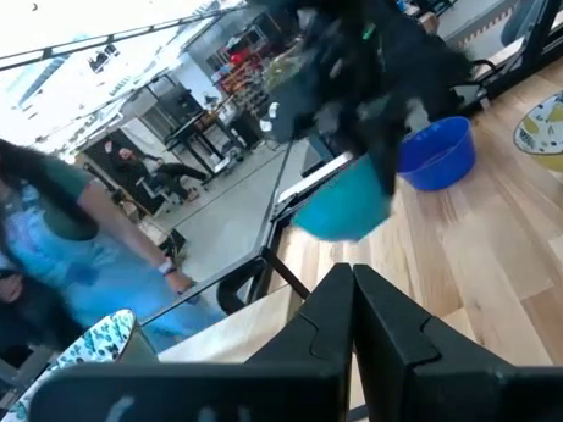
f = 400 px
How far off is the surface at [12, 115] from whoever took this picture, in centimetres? Its depth is about 451.3 cm.
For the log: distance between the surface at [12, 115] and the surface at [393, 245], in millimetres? Just about 5124 mm.
